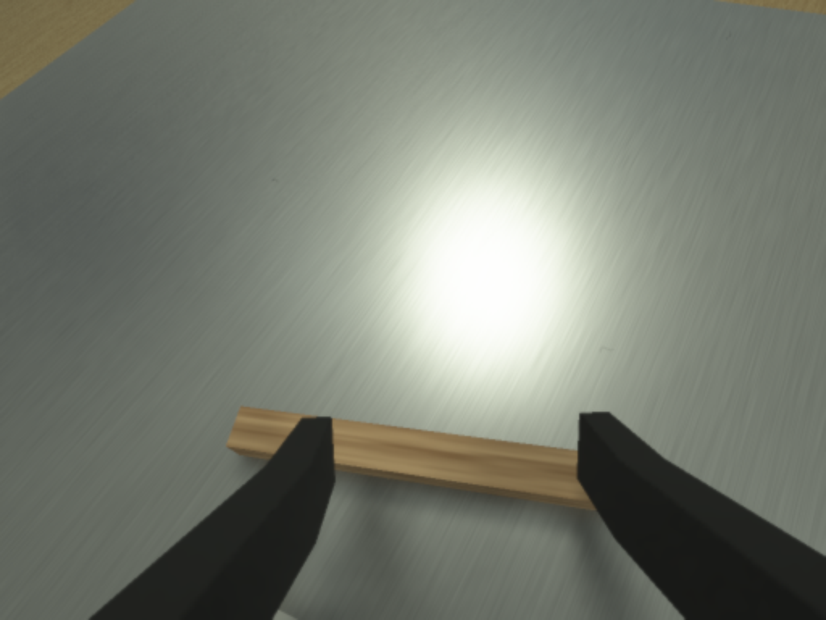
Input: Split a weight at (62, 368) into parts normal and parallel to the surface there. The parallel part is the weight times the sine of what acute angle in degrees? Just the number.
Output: 0
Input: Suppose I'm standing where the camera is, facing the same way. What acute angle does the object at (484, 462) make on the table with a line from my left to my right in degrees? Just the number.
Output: 10
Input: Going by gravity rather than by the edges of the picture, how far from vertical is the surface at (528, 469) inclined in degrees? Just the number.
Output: 90
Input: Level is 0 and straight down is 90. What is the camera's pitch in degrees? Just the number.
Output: 57
